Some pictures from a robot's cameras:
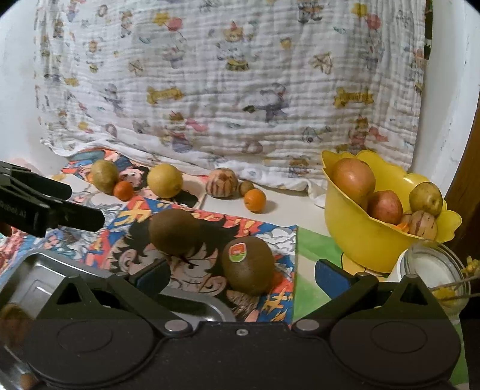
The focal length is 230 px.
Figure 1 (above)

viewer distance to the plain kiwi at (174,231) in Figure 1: 24.5 centimetres
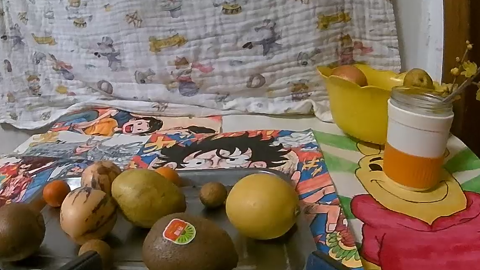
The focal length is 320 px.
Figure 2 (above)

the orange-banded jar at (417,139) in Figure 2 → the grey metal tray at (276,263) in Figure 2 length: 21.0 centimetres
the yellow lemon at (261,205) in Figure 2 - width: 6.1 centimetres
